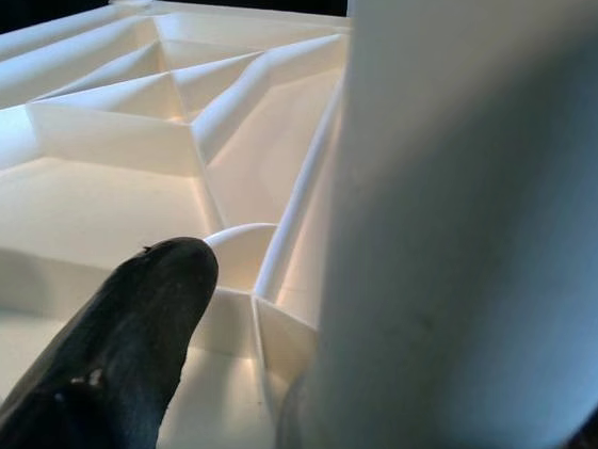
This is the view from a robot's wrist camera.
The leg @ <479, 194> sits 62mm from the camera.
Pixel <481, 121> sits 60mm from the camera.
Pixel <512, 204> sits 60mm from the camera.
